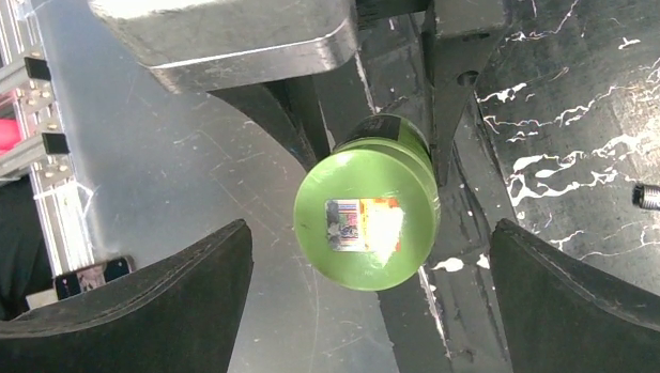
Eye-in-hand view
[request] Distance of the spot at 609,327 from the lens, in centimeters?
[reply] 6.9 cm.
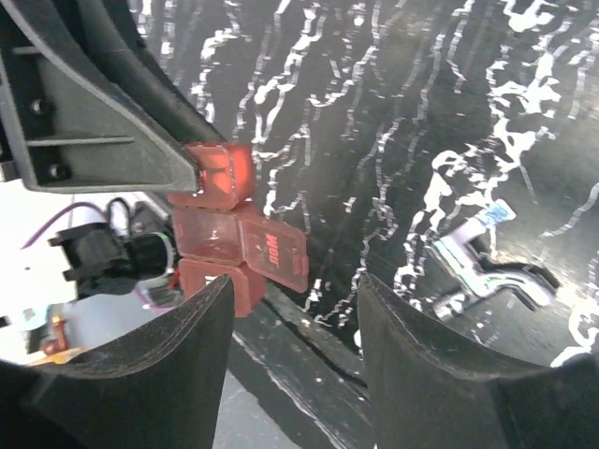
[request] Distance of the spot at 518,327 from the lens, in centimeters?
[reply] 30.5 cm.
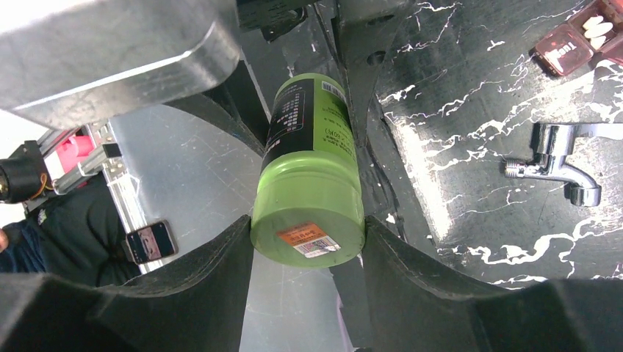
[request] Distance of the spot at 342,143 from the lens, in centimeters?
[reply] 15.4 cm.
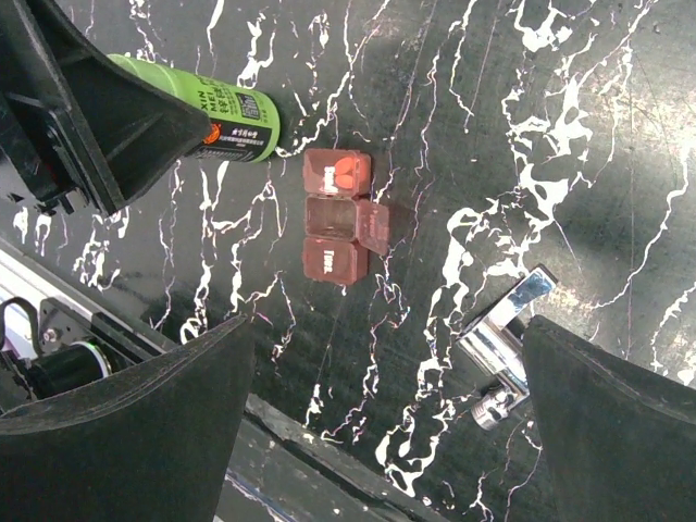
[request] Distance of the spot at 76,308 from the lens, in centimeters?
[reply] 51.6 cm.
